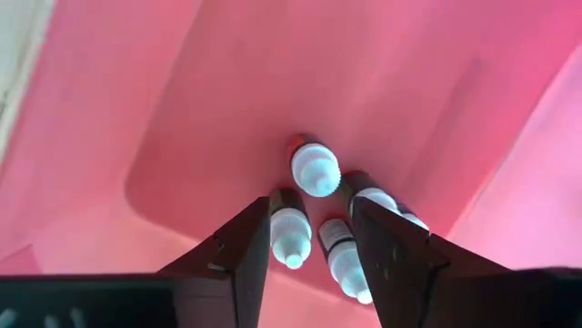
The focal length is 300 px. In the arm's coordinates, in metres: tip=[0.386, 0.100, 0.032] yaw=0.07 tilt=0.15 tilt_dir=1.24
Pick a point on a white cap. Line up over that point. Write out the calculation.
White cap: pixel (316, 172)
Going straight down, the gripper lands at: (306, 184)
Offset right in the picture ≈ -0.002 m
Offset up in the picture ≈ 0.017 m
Picture right, in the arm's axes = (cos(yaw), sin(yaw)) = (cos(0.07), sin(0.07)) = (0.998, 0.070)
Picture up, in the arm's axes = (-sin(yaw), cos(yaw)) = (-0.070, 0.998)
Move = offset right × picture right + offset up × picture up = -0.002 × (0.998, 0.070) + 0.017 × (-0.070, 0.998) = (-0.003, 0.017) m
Goal = tip + move = (0.386, 0.100) + (-0.003, 0.017) = (0.383, 0.117) m
Distance to move = √((-0.003)² + 0.017²) = 0.017 m
Already lined up (within 0.02 m)? 0.017 < 0.02, so yes
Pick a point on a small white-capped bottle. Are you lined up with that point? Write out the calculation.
Small white-capped bottle: pixel (336, 236)
Going straight down, the gripper lands at: (306, 184)
Offset right in the picture ≈ 0.012 m
Offset up in the picture ≈ -0.020 m
Picture right, in the arm's axes = (cos(yaw), sin(yaw)) = (cos(0.07), sin(0.07)) = (0.998, 0.070)
Picture up, in the arm's axes = (-sin(yaw), cos(yaw)) = (-0.070, 0.998)
Move = offset right × picture right + offset up × picture up = 0.012 × (0.998, 0.070) + (-0.020) × (-0.070, 0.998) = (0.013, -0.019) m
Goal = tip + move = (0.386, 0.100) + (0.013, -0.019) = (0.399, 0.081) m
Distance to move = √(0.013² + (-0.019)²) = 0.023 m
Lined up (within 0.02 m)? 0.023 ≥ 0.02, so no
